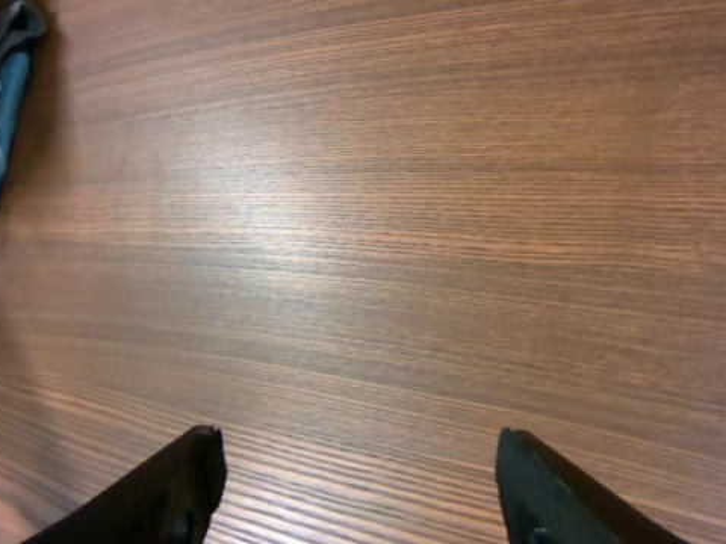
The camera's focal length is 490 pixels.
The spot at x=14, y=454 has a depth from the camera of 0.435 metres.
Of the spot at x=623, y=127 and the spot at x=350, y=228, the camera is closer to the spot at x=623, y=127.
Looking through the camera, the spot at x=584, y=331 is about 0.263 metres away.
From where the picture was taken, the spot at x=713, y=222 is about 0.242 metres away.
